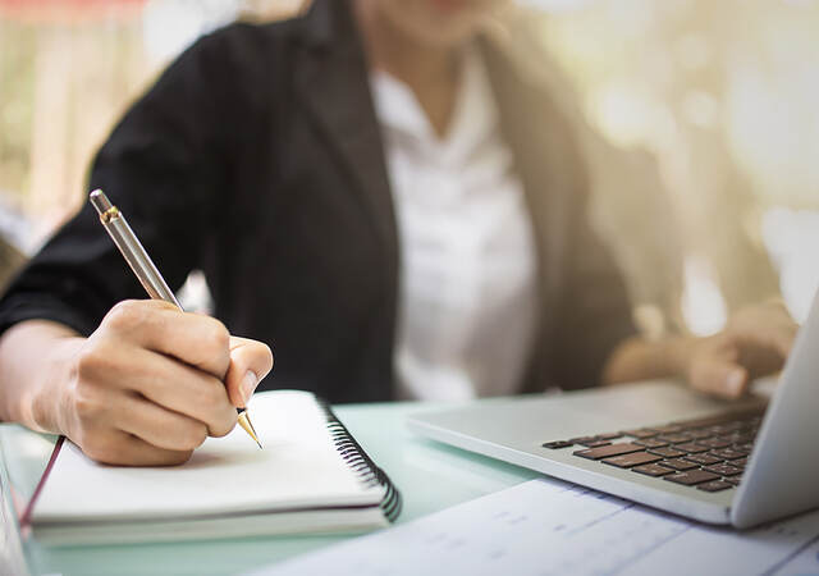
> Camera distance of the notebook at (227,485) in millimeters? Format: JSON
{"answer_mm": 377}
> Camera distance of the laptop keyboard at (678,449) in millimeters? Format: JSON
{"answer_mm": 463}
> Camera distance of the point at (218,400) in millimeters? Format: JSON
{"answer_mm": 387}
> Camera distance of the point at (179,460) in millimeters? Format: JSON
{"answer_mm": 400}
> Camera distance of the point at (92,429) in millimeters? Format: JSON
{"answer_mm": 384}
